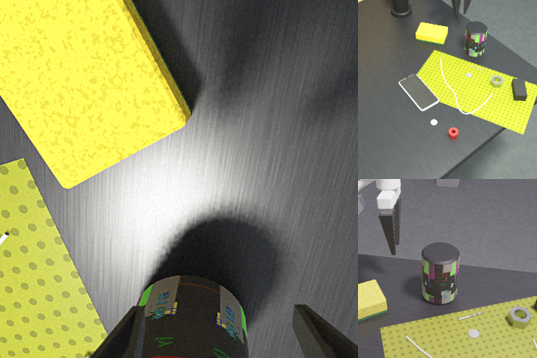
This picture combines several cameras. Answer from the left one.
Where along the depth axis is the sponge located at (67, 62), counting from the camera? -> Estimated at 13.8 cm.
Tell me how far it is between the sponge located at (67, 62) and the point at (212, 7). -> That's roughly 7.4 cm.
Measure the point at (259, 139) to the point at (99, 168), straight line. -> About 8.5 cm.
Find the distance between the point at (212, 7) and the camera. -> I'd say 15.4 cm.
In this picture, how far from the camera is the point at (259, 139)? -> Depth: 17.1 cm.
